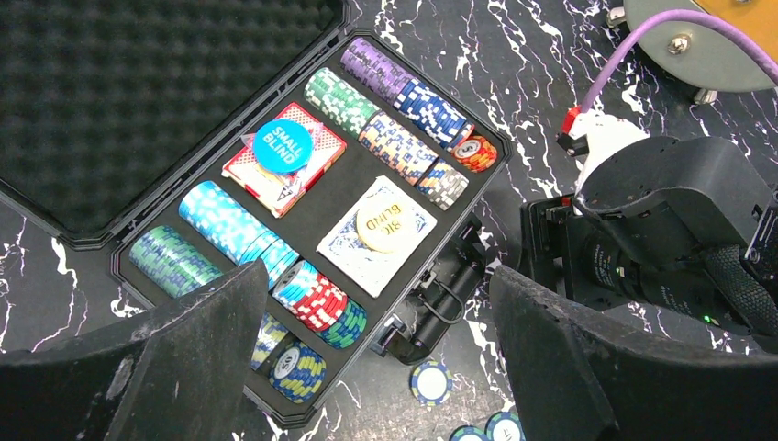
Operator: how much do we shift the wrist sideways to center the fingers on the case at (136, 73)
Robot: left 198 mm
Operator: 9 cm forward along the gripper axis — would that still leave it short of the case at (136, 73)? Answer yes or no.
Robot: yes
